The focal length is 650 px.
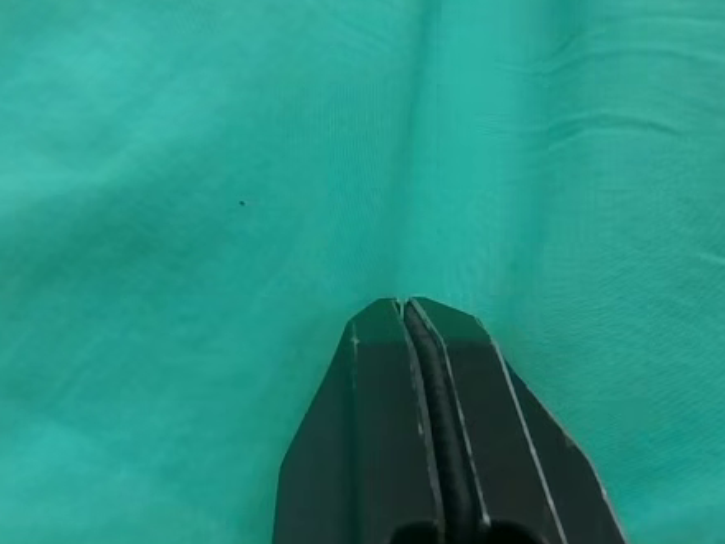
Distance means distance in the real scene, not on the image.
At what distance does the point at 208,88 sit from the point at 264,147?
12 mm

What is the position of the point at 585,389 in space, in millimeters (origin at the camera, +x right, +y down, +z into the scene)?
(31, 16, 91)

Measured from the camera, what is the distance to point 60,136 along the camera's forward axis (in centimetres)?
8.4

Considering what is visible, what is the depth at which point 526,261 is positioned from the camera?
9.8 centimetres

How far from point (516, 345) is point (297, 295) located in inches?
1.25

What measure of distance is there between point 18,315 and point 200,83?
0.133ft

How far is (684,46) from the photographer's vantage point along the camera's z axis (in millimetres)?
104

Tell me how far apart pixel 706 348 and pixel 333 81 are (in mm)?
68

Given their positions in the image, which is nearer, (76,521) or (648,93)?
(76,521)

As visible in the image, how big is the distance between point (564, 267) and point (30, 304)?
0.238 ft

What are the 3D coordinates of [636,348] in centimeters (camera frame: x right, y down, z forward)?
(3.9, 1.1, 9.3)

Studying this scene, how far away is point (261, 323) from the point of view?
8.9 centimetres

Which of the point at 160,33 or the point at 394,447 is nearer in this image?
the point at 394,447

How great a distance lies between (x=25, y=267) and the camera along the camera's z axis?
3.05 inches

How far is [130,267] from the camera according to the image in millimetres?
83

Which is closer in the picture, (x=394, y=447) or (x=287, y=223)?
(x=394, y=447)

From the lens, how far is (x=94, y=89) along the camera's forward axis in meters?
0.087

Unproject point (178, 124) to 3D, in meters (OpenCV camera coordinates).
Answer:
(-0.026, -0.021, 0.089)

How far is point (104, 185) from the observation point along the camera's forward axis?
82mm

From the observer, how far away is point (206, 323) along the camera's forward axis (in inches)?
3.38

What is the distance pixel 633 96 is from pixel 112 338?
8.5cm
